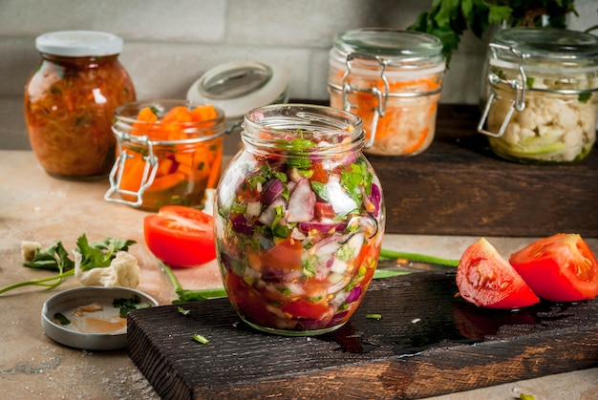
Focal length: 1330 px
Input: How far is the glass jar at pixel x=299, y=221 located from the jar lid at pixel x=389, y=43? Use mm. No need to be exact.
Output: 302 mm
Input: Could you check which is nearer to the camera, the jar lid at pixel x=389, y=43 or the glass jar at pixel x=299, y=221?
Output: The glass jar
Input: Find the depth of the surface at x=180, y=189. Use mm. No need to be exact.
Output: 1078 mm
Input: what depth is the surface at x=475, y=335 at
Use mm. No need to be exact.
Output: 840 mm
